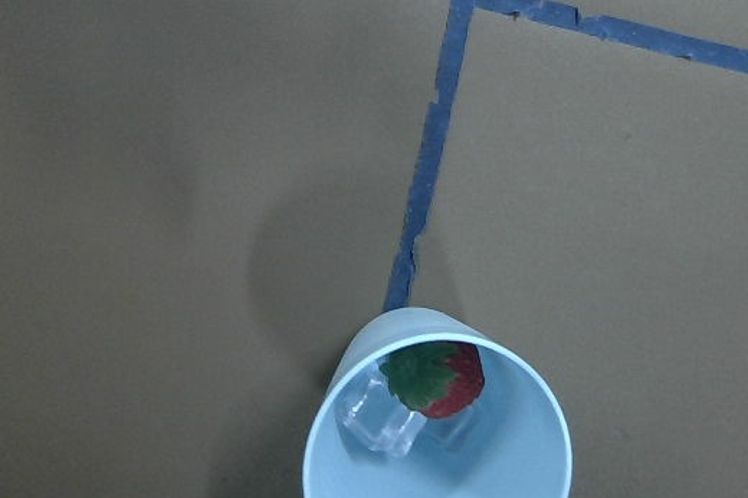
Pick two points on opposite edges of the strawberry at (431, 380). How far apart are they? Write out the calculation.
Physical size ≈ 3.5 cm
Edges: (390, 391), (481, 368)
Size in the image = √((481 - 390)² + (391 - 368)²) = 94 px
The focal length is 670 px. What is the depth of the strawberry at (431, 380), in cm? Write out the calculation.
Distance = focal length × physical size / size in the image = 670 × 3.5 / 94 = 24.9 cm
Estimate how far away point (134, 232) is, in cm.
25.9
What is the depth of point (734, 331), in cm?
28.6
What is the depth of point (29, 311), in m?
0.255
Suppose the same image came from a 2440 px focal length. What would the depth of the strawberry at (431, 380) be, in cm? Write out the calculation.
Distance = focal length × physical size / size in the image = 2440 × 3.5 / 94 = 90.9 cm
